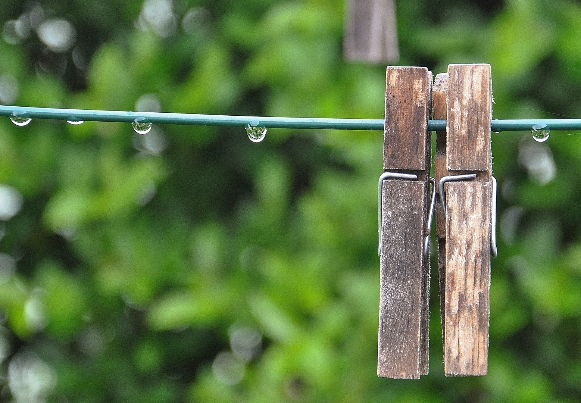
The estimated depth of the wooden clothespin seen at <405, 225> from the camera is 8.5 in.
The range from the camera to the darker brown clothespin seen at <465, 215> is 8.3 in.
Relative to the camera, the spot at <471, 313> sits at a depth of 8.3 in.
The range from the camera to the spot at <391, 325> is 8.4 in.
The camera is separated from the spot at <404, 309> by 8.4 in.
